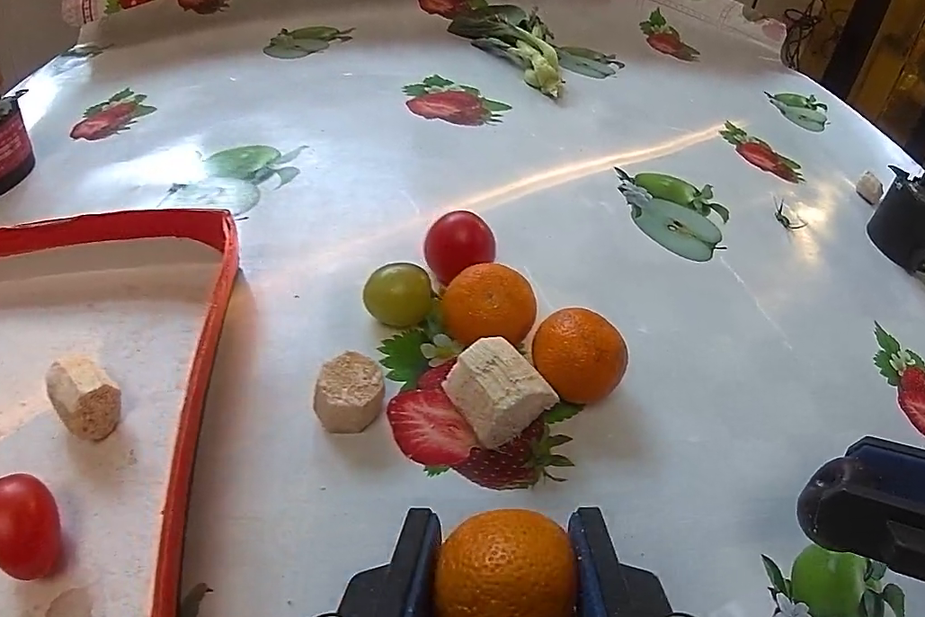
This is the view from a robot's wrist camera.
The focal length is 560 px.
Q1. Thinking about the red tomato seen at 457,239, would the small orange seen at 507,580 need to go farther away from the camera or closer to the camera to end up in the same spot?
1) closer
2) farther
A1. 2

Q2. Given that the small orange seen at 507,580 won't move, must the red-rimmed tray seen at 177,272 go left or right to reach it?
1) left
2) right
A2. 2

Q3. Seen from the camera, does the green tomato seen at 396,292 appear farther or closer than the small orange seen at 507,580?
1) farther
2) closer
A3. 1

